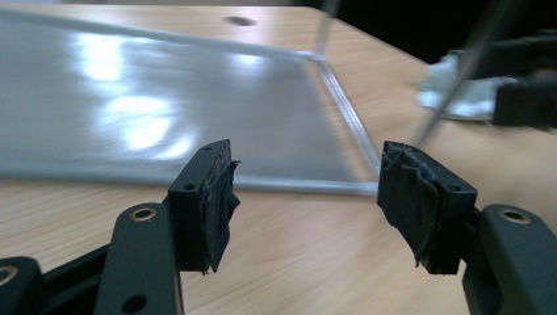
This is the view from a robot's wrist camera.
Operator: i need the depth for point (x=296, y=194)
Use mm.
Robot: 210 mm
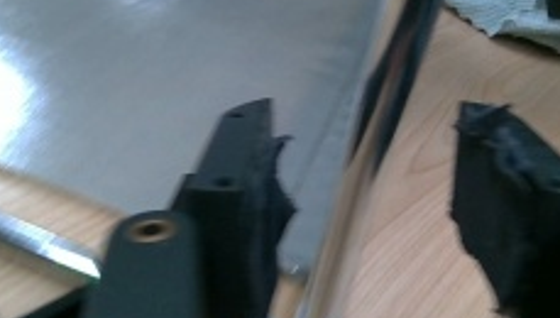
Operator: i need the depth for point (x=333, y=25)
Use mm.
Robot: 317 mm
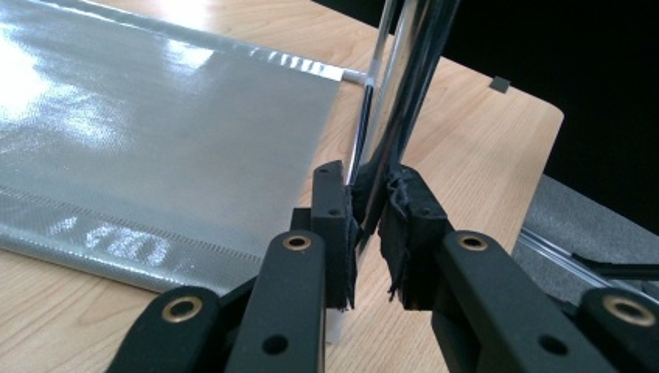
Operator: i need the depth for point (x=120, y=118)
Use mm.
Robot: 221 mm
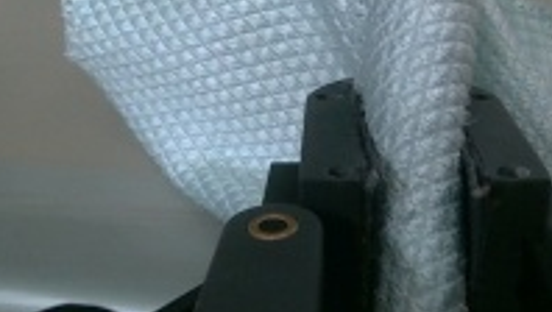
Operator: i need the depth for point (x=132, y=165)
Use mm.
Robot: 140 mm
